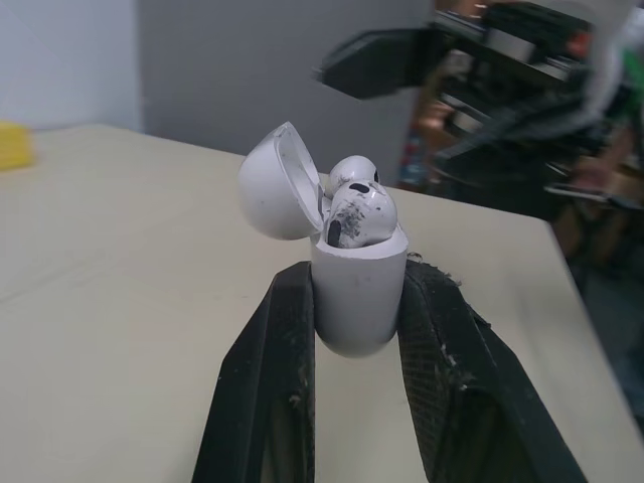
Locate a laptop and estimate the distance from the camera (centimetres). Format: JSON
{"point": null, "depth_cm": null}
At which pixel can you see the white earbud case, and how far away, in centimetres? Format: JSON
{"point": [354, 292], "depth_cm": 7.6}
